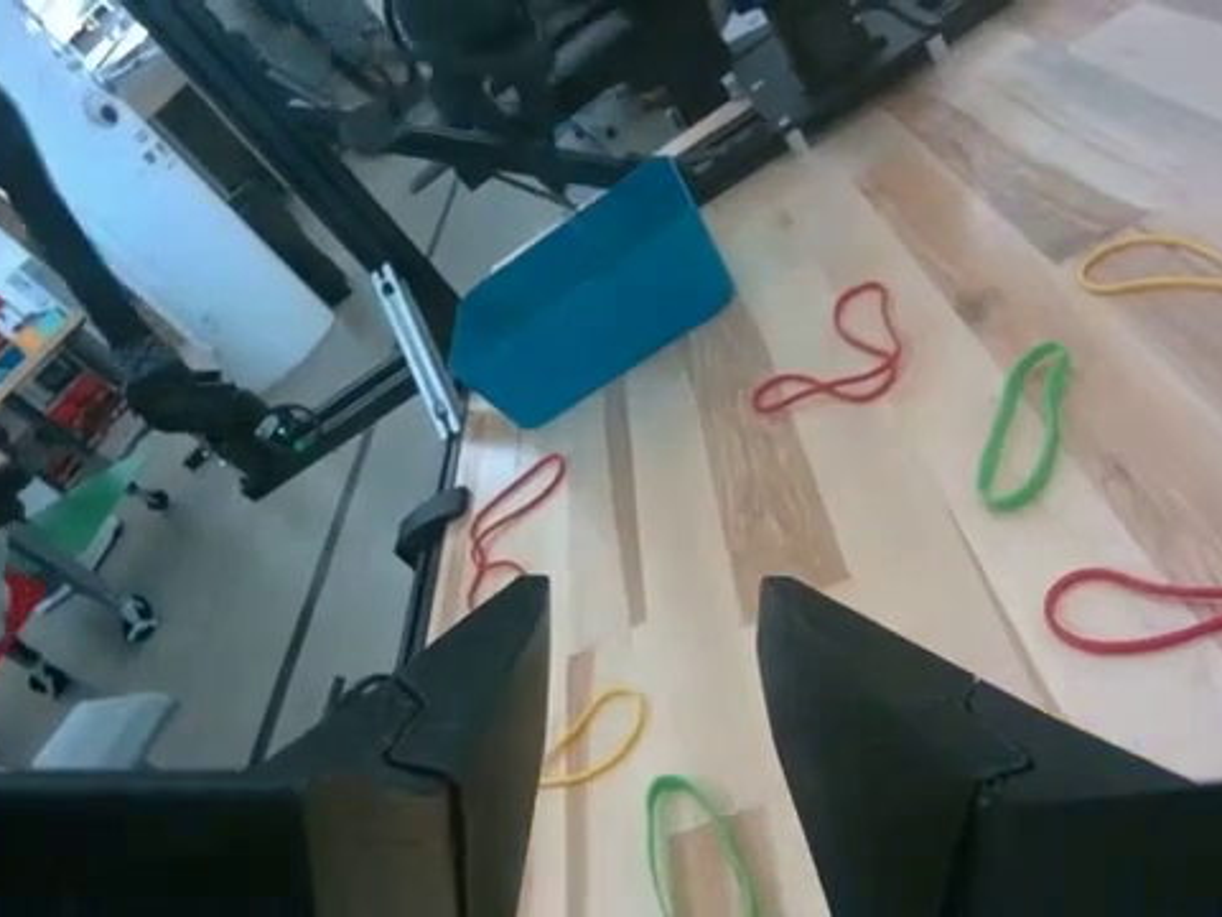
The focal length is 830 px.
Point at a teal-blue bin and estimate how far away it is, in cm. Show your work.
Position in the image: (617, 281)
Edges: (461, 378), (704, 223)
Size in the image = √((704 - 461)² + (378 - 223)²) = 288 px
Actual size ≈ 17.5 cm
Distance from the camera = focal length · actual size / size in the image = 830 · 17.5 / 288 = 50.4 cm
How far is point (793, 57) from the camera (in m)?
0.595
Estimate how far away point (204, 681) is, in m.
2.573
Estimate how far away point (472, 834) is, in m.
0.063
